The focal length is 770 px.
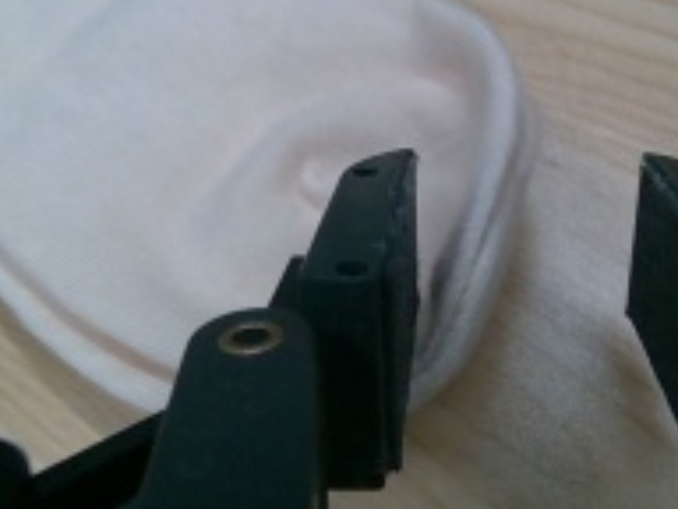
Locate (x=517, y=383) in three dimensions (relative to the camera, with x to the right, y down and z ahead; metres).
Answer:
(0.026, 0.019, 0.112)

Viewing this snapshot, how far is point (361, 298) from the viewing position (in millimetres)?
70

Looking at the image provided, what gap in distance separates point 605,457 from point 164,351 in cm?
6.2

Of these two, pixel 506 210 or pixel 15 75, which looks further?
pixel 15 75

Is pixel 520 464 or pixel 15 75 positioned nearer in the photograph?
pixel 520 464

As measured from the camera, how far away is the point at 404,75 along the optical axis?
0.12 meters

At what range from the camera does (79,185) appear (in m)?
0.13

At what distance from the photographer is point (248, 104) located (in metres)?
0.13

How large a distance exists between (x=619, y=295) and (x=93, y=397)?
7.7cm

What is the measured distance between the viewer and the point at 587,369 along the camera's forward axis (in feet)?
0.36

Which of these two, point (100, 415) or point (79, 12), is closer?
point (100, 415)

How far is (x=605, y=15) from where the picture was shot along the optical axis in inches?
5.59

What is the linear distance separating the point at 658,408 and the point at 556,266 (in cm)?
2.7

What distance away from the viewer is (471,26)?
0.12 meters

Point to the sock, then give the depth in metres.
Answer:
[125,139], 0.131 metres

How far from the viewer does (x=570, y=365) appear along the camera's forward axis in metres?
0.11

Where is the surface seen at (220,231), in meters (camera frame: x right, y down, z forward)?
(-0.017, -0.004, 0.117)

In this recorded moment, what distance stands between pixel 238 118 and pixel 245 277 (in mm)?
29
